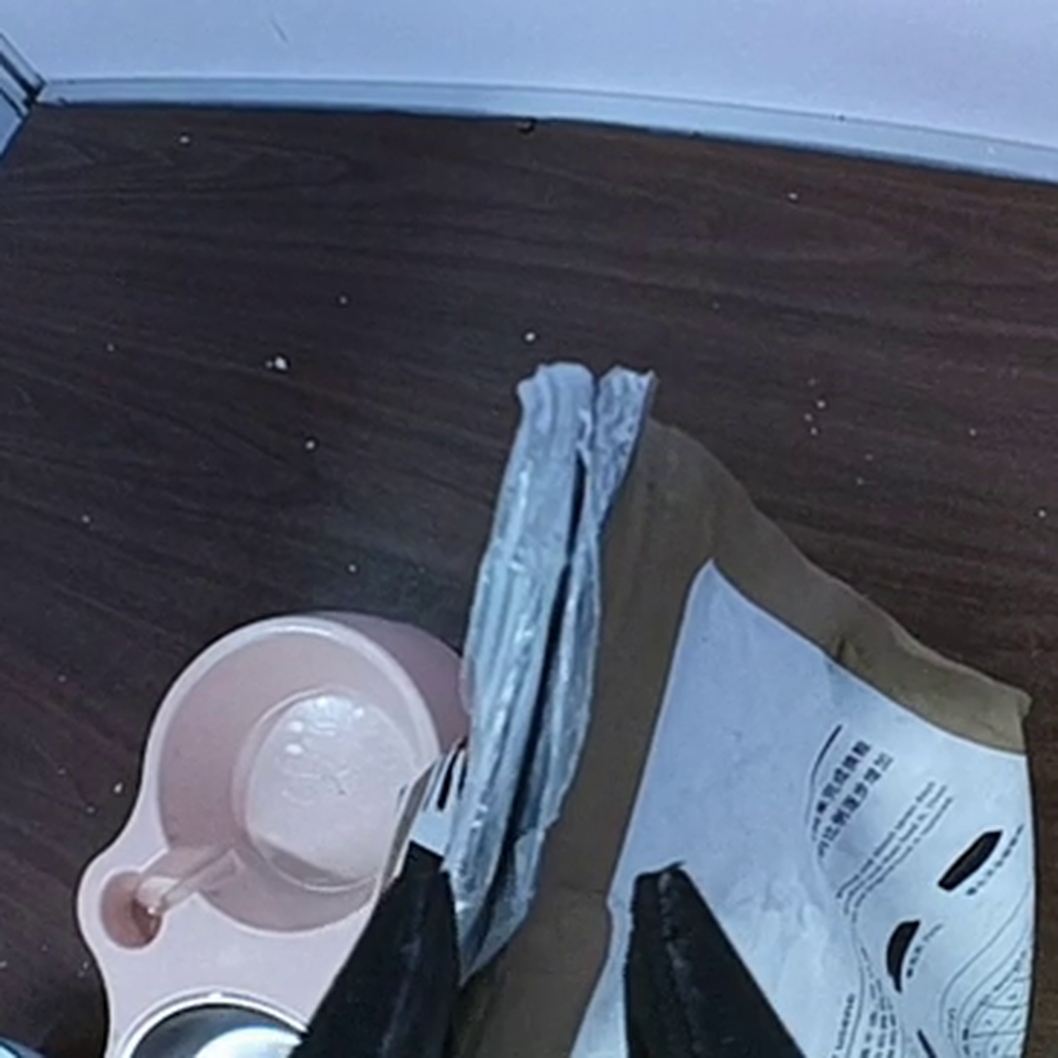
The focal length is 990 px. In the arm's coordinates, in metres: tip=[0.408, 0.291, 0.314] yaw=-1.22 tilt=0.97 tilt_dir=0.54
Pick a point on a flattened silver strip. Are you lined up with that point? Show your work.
Flattened silver strip: at (540, 566)
Going straight down, the gripper lands at: (540, 911)
Error right in the picture ≈ 0.000 m
Error up in the picture ≈ 0.040 m
Picture right, in the arm's axes = (cos(yaw), sin(yaw)) = (cos(-1.22), sin(-1.22)) = (0.344, -0.939)
Picture up, in the arm's axes = (-sin(yaw), cos(yaw)) = (0.939, 0.344)
Move = error right * picture right + error up * picture up = 0.000 * (0.344, -0.939) + 0.040 * (0.939, 0.344) = (0.038, 0.014) m
Goal = tip + move = (0.408, 0.291) + (0.038, 0.014) = (0.446, 0.305) m
Length of the move = sqrt(0.038^2 + 0.014^2) = 0.040 m
Lined up (within 0.02 m)? 0.040 >= 0.02, so no
